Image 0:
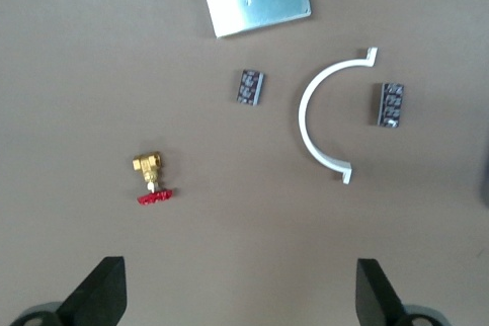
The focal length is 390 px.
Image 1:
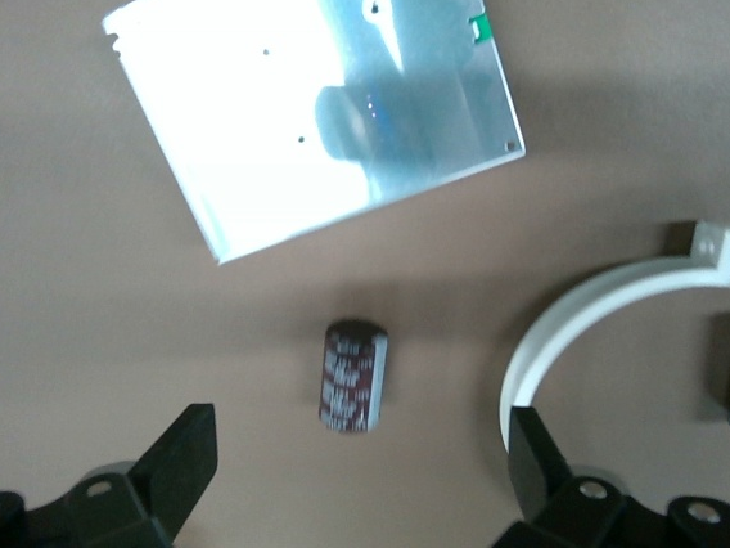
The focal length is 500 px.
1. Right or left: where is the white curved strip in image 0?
right
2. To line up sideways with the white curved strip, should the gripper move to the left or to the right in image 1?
right
